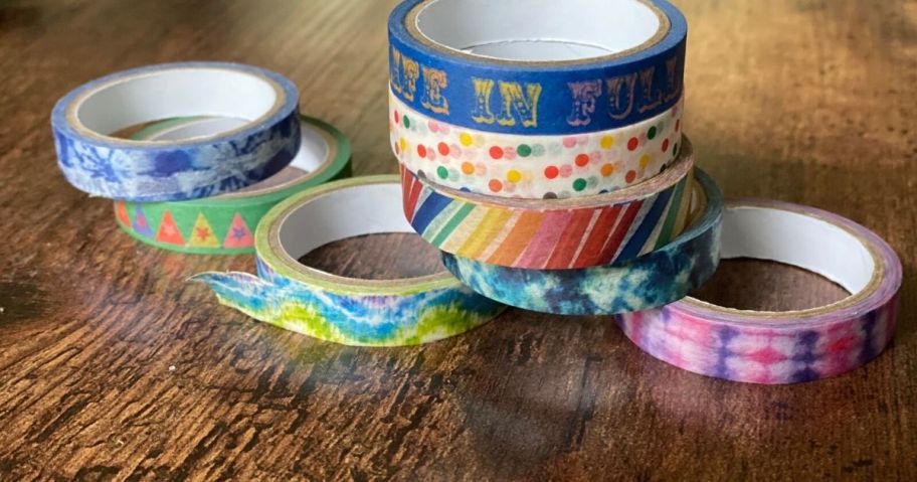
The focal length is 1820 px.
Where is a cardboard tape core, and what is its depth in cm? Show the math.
Location: (175, 98)
Edges: (68, 110), (280, 88)
Size in the image = sqrt((280 - 68)^2 + (110 - 88)^2) = 213 px
Real size: about 4.6 cm
Depth = focal length * real size / size in the image = 1820 * 4.6 / 213 = 39.3 cm
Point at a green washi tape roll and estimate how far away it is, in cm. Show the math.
Location: (339, 293)
Edges: (191, 278), (496, 314)
Size in the image = sqrt((496 - 191)^2 + (314 - 278)^2) = 307 px
Real size: about 5.5 cm
Depth = focal length * real size / size in the image = 1820 * 5.5 / 307 = 32.6 cm
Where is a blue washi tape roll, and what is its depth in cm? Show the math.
Location: (609, 280)
Edges: (475, 290), (718, 248)
Size in the image = sqrt((718 - 475)^2 + (290 - 248)^2) = 247 px
Real size: about 4.2 cm
Depth = focal length * real size / size in the image = 1820 * 4.2 / 247 = 30.9 cm
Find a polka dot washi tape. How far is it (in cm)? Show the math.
Location: (533, 155)
Edges: (392, 149), (674, 157)
Size in the image = sqrt((674 - 392)^2 + (157 - 149)^2) = 282 px
Real size: about 4.7 cm
Depth = focal length * real size / size in the image = 1820 * 4.7 / 282 = 30.3 cm
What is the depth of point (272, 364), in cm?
31.9
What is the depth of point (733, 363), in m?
0.31
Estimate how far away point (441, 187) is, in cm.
30.8
